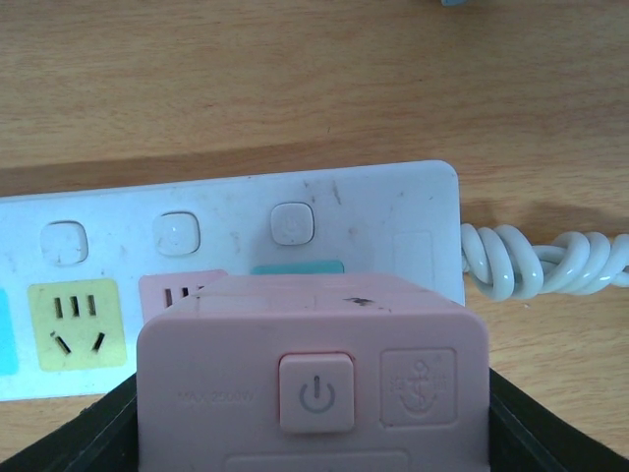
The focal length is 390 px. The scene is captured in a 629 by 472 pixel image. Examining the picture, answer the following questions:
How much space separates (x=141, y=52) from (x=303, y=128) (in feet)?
0.248

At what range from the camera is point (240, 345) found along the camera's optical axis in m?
0.066

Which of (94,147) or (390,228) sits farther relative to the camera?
(94,147)

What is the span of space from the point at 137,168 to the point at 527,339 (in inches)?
7.44

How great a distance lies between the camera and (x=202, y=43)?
0.162 meters

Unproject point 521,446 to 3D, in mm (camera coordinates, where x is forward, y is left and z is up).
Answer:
(61, -33, -34)

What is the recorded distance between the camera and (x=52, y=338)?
143 mm

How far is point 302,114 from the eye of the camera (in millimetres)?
164

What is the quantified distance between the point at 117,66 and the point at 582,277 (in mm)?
203

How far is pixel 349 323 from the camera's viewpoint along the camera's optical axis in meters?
0.067

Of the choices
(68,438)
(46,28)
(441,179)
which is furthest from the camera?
(46,28)

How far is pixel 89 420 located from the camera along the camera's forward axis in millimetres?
65

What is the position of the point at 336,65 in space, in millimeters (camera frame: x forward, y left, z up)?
(162, -10, 71)

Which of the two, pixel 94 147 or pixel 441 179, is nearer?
pixel 441 179

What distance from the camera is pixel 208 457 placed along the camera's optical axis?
0.220ft

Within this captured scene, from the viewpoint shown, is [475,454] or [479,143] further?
[479,143]

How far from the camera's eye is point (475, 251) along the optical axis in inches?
5.67

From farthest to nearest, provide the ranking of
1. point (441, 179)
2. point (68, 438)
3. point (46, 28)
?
point (46, 28) → point (441, 179) → point (68, 438)

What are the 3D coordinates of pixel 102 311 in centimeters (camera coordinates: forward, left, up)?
(14.2, 7.7, -2.9)

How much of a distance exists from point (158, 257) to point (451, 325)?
4.23 inches

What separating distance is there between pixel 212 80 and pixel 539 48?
5.44 inches

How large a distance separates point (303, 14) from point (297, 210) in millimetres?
87

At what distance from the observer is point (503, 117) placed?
6.44 inches
